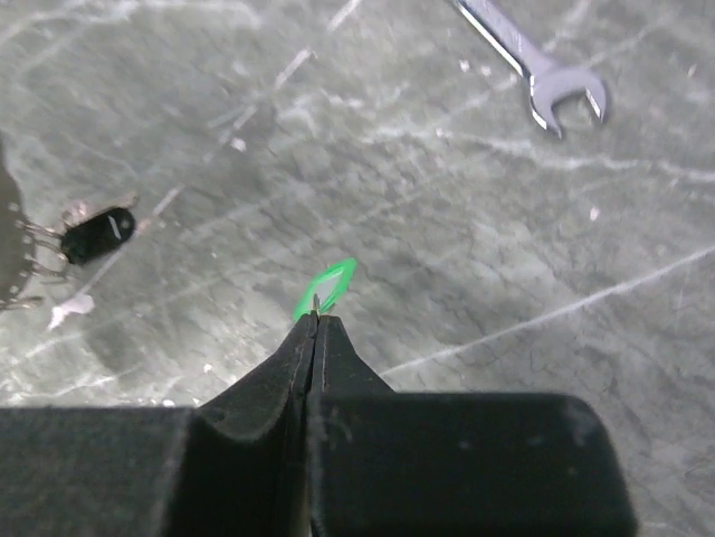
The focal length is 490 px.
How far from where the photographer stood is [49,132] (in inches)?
11.23

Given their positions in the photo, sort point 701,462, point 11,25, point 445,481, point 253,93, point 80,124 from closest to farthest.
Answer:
1. point 445,481
2. point 701,462
3. point 253,93
4. point 80,124
5. point 11,25

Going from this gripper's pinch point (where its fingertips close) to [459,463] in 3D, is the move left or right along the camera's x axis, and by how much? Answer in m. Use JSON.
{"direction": "right", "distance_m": 0.018}

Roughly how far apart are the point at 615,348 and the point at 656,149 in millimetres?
89

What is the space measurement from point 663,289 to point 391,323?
4.60 inches

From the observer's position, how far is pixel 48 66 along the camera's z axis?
0.955ft

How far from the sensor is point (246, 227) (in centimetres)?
25.1

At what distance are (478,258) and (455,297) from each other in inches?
0.81

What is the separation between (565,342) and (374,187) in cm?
11.3

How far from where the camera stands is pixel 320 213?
244 mm

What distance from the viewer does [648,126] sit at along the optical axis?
0.713 feet

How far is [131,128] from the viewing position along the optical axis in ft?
0.897

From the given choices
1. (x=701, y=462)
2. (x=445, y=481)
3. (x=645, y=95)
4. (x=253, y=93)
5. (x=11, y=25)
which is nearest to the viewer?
(x=445, y=481)

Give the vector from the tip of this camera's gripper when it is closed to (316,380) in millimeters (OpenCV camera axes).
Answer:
(3, 4, -56)

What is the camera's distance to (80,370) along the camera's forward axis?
26.2 cm

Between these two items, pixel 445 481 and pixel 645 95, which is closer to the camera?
pixel 445 481

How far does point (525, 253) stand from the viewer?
0.222 metres

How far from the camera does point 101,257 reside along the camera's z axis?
26.7cm

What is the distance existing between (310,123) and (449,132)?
7.1 centimetres

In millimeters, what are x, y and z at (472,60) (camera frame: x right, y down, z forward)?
(56, -101, 237)

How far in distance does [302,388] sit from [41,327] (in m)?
0.251

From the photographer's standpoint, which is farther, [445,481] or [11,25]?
[11,25]

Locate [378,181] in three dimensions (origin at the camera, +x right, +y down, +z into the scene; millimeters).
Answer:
(10, -43, 240)

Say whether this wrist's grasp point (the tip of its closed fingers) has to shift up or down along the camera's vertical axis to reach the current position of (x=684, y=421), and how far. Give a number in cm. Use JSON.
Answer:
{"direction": "down", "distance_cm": 4.4}

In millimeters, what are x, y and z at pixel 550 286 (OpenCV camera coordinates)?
(85, 8, 218)

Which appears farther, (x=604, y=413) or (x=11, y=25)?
(x=11, y=25)

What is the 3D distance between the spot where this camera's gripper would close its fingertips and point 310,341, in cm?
3.1
